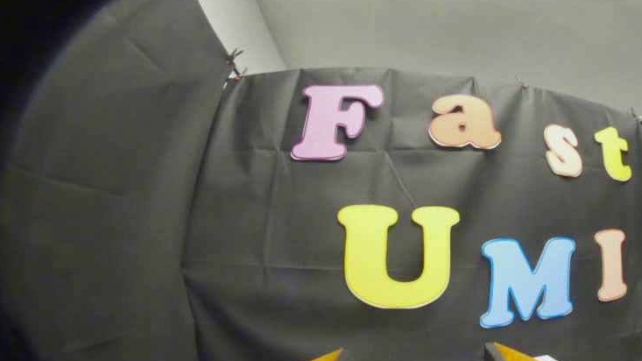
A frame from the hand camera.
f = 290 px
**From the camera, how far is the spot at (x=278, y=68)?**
Approximately 101 in.

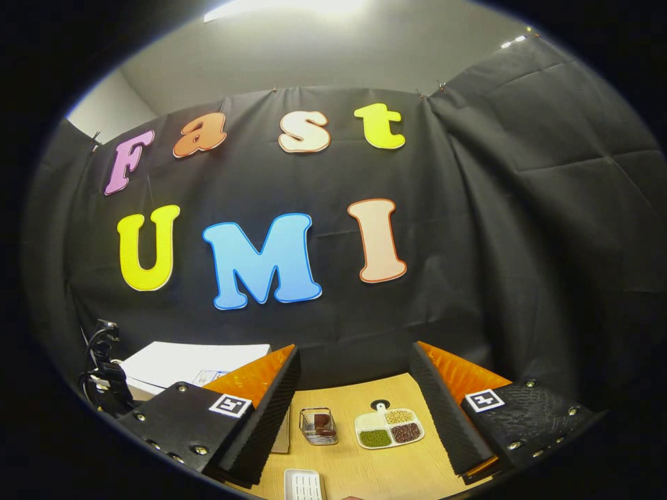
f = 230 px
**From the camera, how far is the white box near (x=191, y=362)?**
Approximately 15 in.

